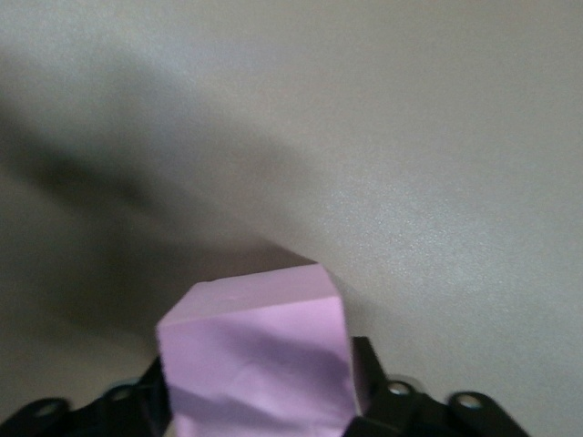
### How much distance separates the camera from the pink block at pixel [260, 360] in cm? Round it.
12 centimetres.

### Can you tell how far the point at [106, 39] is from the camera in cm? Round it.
16 centimetres.

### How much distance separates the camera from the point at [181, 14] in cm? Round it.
16 centimetres.

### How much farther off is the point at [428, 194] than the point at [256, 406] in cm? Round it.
5 centimetres.

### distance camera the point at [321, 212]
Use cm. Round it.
17 centimetres.

